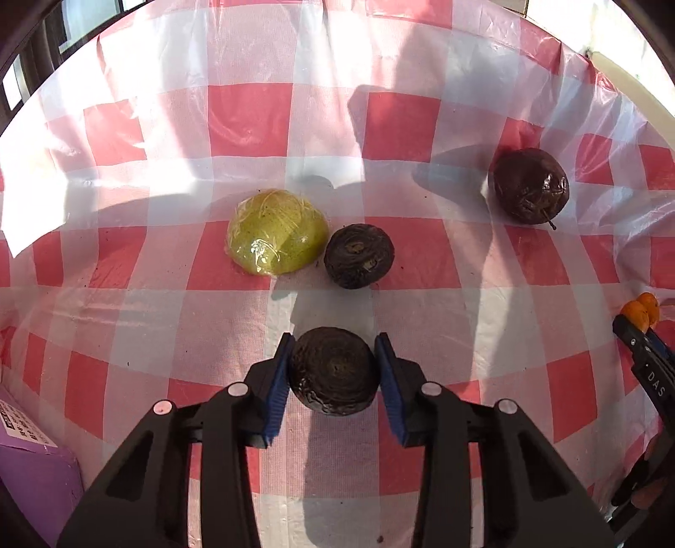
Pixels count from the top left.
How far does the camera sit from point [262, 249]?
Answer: It's 13.6 centimeters away.
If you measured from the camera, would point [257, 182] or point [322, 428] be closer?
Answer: The nearer one is point [322, 428].
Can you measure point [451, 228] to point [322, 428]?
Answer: Roughly 15.0 centimeters.
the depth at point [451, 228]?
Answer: I'd say 16.8 centimeters.
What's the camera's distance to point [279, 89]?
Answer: Looks like 12.8 centimeters.
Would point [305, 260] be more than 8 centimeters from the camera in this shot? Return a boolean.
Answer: True
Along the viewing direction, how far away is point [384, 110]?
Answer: Close to 14.9 centimeters.
